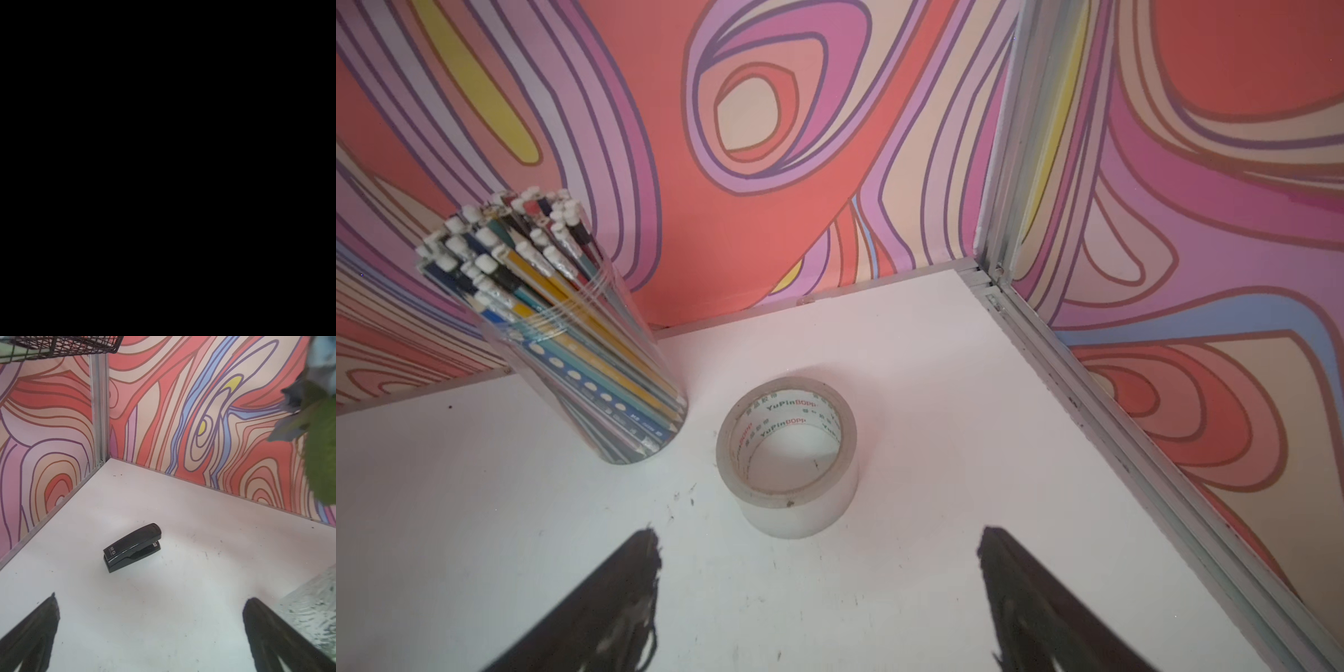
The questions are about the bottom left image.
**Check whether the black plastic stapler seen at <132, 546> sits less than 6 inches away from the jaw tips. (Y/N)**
N

